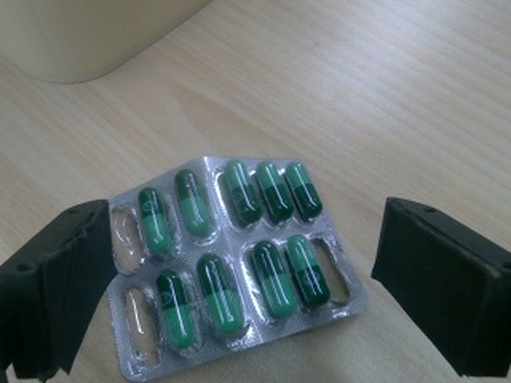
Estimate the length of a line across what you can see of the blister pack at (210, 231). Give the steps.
Actual size ≈ 5.5 cm
Edges: (188, 163), (248, 347)
Apparent size = √((248 − 188)² + (347 − 163)²) = 194 px
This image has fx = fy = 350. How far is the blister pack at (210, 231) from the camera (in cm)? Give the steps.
Distance = focal length × actual size / apparent size = 350 × 5.5 / 194 = 9.9 cm
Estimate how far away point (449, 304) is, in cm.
6.7
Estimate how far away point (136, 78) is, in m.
0.143
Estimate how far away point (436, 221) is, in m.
0.074
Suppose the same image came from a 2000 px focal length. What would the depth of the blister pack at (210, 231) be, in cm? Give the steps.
Distance = focal length × actual size / apparent size = 2000 × 5.5 / 194 = 56.7 cm
